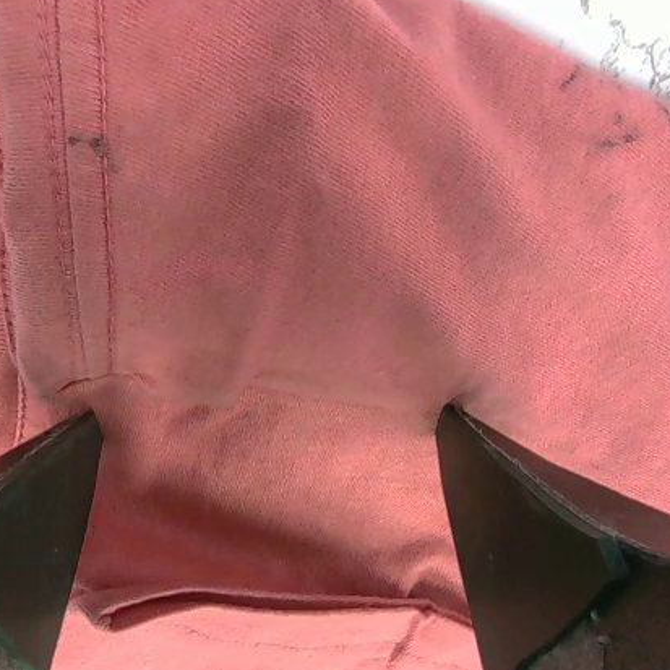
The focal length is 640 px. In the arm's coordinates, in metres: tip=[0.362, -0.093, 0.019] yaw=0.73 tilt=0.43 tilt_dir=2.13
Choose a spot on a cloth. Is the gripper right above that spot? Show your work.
Cloth: pixel (265, 206)
Going straight down, the gripper lands at: (265, 425)
Error right in the picture ≈ 0.001 m
Error up in the picture ≈ 0.053 m
Picture right, in the arm's axes = (cos(yaw), sin(yaw)) = (cos(0.73), sin(0.73)) = (0.745, 0.667)
Picture up, in the arm's axes = (-sin(yaw), cos(yaw)) = (-0.667, 0.745)
Move = error right * picture right + error up * picture up = 0.001 * (0.745, 0.667) + 0.053 * (-0.667, 0.745) = (-0.035, 0.040) m
New position = tip + move = (0.362, -0.093) + (-0.035, 0.040) = (0.327, -0.053) m
Length of the move = sqrt((-0.035)^2 + 0.040^2) = 0.053 m
Lined up (within 0.02 m)? 0.053 >= 0.02, so no
